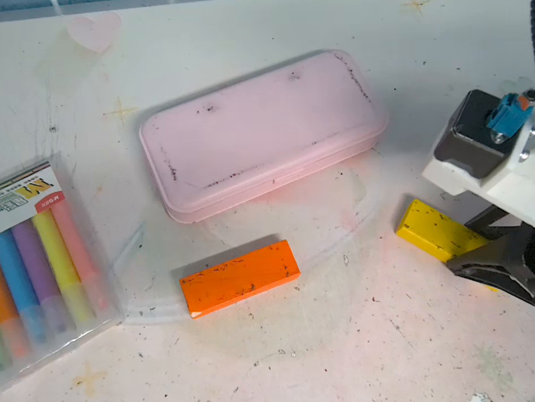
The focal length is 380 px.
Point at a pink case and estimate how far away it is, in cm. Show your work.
Position in the image: (262, 131)
Endpoints: (153, 176), (366, 91)
Apparent span = sqrt((366 - 153)^2 + (176 - 91)^2) = 229 px
Real span: about 19.2 cm
Depth = focal length * real span / apparent span = 380 * 19.2 / 229 = 31.9 cm
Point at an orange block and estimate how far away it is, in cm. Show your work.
Position in the image: (240, 278)
Endpoints: (184, 299), (295, 258)
Apparent span = sqrt((295 - 184)^2 + (299 - 258)^2) = 118 px
Real span: about 8.9 cm
Depth = focal length * real span / apparent span = 380 * 8.9 / 118 = 28.7 cm
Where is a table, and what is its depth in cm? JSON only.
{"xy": [356, 376], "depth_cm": 28.1}
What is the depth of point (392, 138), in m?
0.348
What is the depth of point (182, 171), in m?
0.295
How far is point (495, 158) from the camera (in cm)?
19.5
